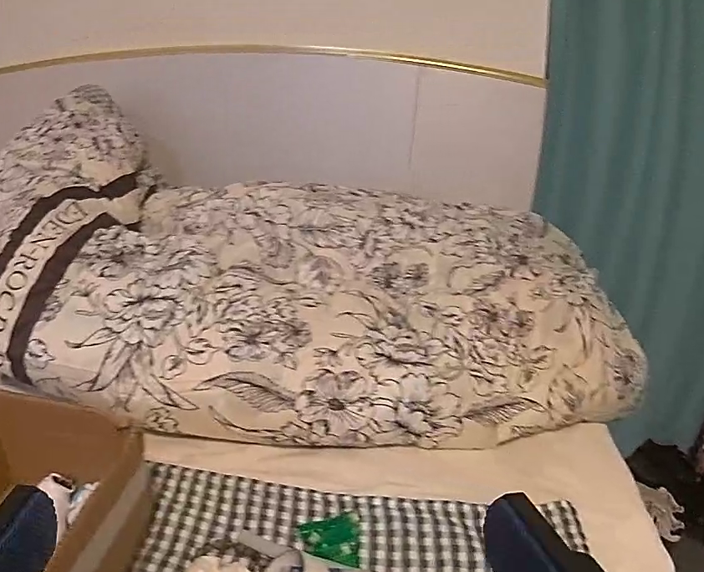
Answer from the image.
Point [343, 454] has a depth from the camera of 679 millimeters.
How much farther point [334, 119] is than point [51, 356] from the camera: 657 millimeters.
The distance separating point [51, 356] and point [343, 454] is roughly 431 millimeters.
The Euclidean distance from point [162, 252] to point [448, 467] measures 535 millimeters.
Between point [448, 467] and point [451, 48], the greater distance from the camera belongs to point [451, 48].
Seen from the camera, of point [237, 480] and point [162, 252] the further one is point [162, 252].
